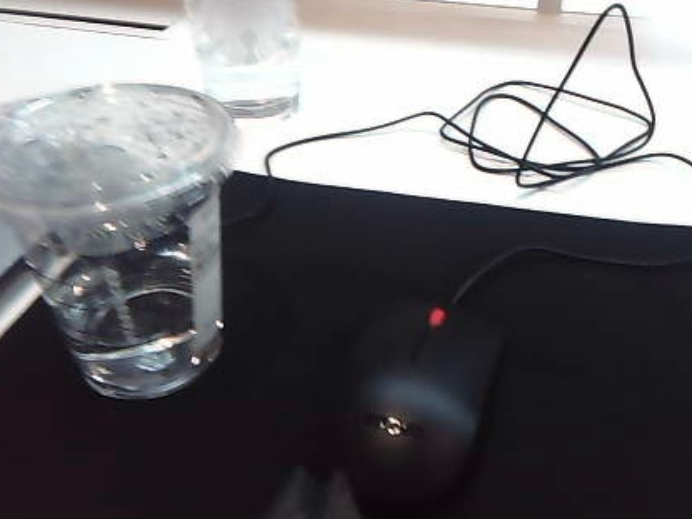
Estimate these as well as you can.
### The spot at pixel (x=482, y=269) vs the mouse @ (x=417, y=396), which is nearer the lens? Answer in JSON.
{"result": "mouse @ (x=417, y=396)"}

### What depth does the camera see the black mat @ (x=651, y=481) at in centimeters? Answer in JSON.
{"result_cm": 27.7}

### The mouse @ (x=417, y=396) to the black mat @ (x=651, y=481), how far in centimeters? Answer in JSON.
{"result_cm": 9.0}

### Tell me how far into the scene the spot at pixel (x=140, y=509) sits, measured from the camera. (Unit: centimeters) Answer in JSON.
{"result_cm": 27.8}

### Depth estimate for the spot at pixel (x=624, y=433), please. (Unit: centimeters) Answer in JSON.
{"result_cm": 29.4}

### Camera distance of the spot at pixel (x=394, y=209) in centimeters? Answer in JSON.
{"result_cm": 42.4}

